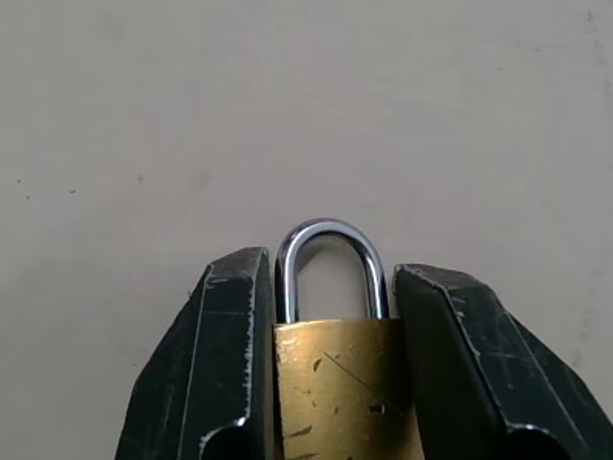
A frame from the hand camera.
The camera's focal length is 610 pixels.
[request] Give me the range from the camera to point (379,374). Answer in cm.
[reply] 9.5 centimetres
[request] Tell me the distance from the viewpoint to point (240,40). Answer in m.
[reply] 0.120 metres
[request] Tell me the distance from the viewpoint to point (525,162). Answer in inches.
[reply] 4.6 inches
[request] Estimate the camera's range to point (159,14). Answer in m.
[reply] 0.123 metres
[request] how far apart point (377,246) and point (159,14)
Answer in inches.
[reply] 2.5 inches
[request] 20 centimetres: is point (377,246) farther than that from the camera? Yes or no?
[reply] no
